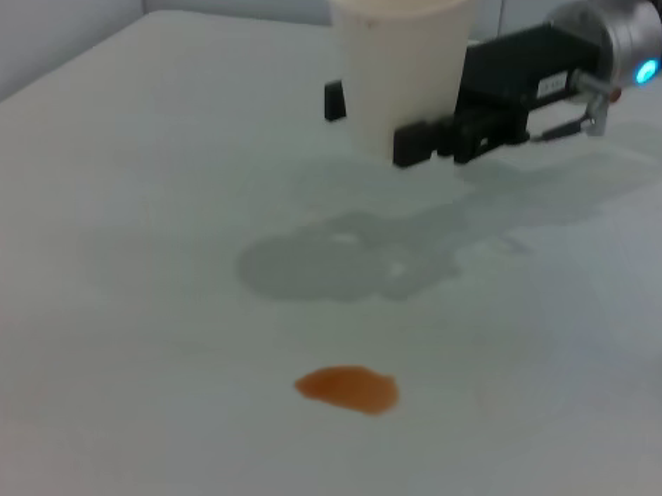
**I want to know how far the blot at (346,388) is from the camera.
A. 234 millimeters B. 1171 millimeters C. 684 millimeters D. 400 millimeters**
D. 400 millimeters

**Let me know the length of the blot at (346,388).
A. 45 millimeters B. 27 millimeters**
A. 45 millimeters

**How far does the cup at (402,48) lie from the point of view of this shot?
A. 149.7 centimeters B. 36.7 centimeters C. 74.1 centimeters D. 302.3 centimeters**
B. 36.7 centimeters

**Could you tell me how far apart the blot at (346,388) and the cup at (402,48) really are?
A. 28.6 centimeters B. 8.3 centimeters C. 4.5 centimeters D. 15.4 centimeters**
D. 15.4 centimeters

